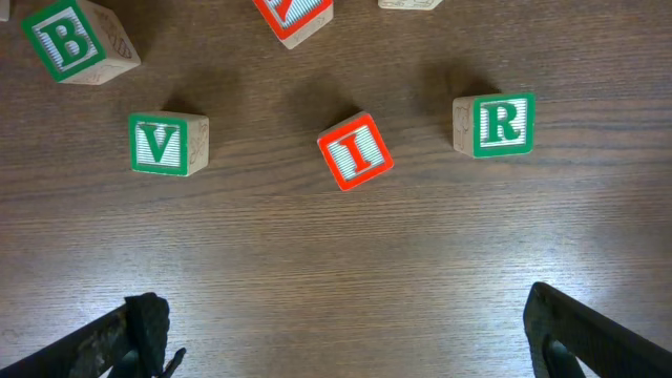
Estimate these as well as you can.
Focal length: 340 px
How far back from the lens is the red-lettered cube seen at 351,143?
17.1 cm
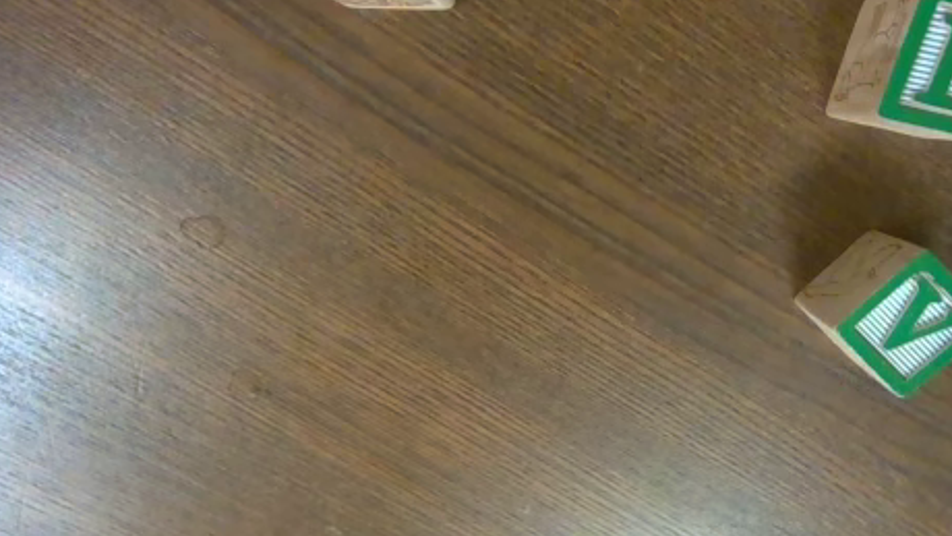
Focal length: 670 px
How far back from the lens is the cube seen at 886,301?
17.1 cm
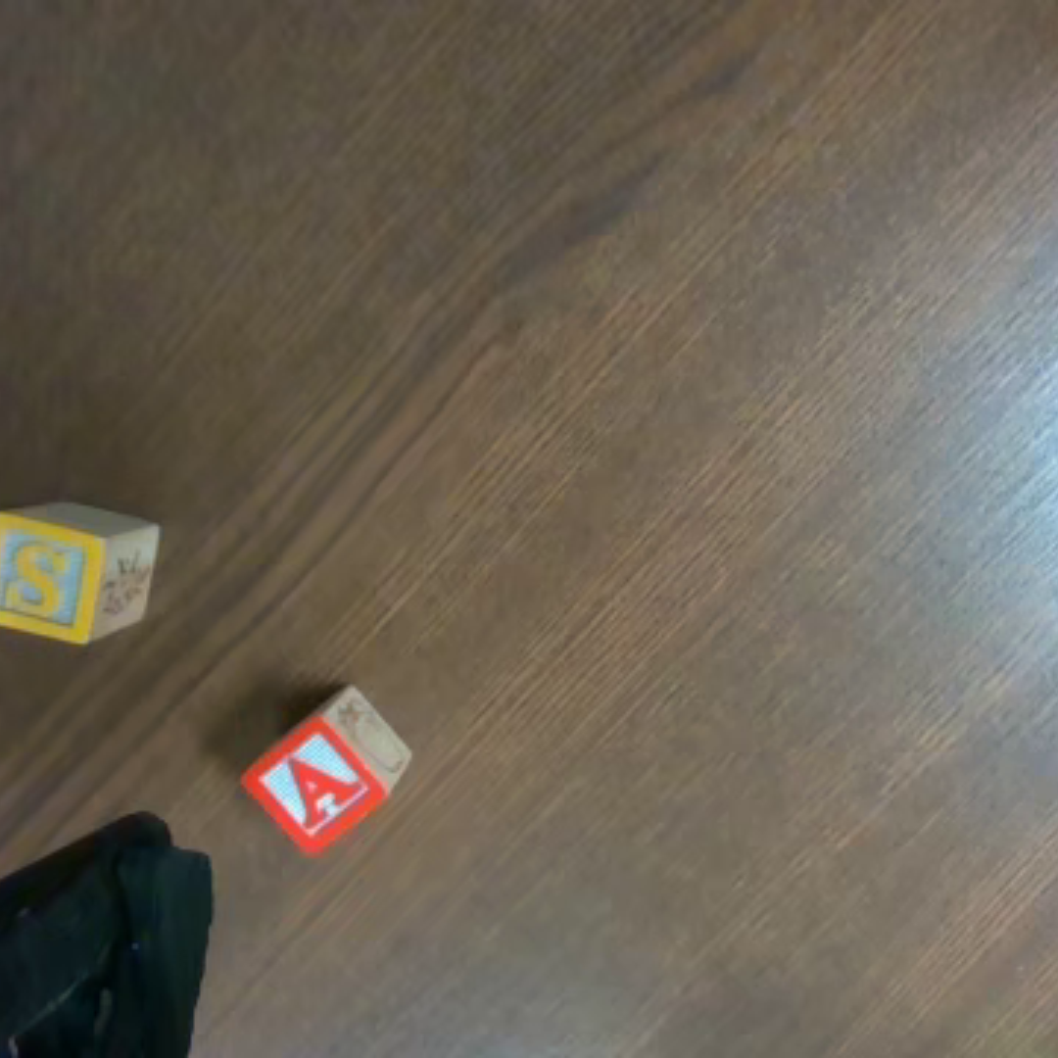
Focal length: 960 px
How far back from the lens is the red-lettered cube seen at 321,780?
26.2 cm
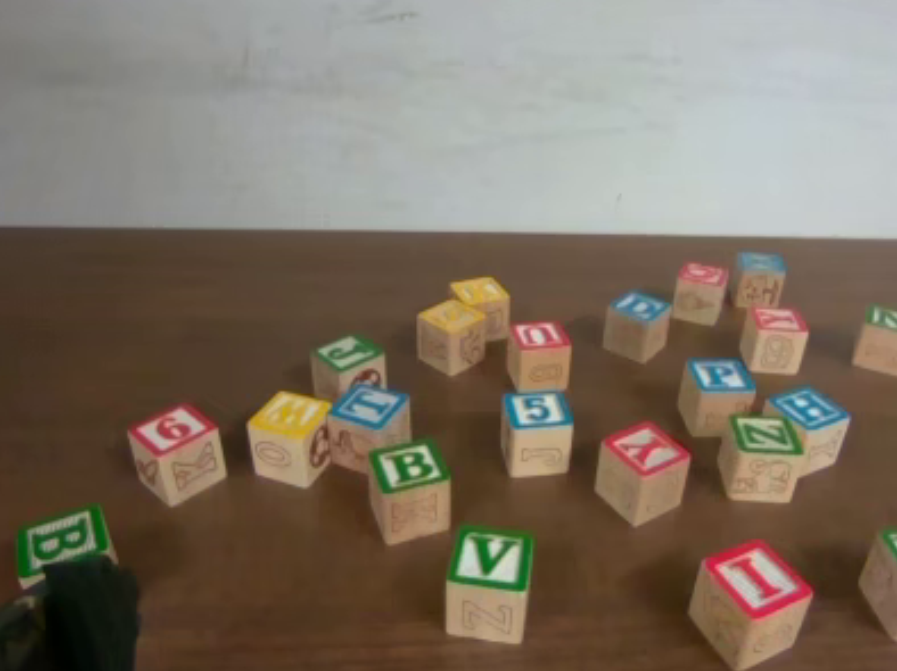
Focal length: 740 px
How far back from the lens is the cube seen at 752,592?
27.0 cm
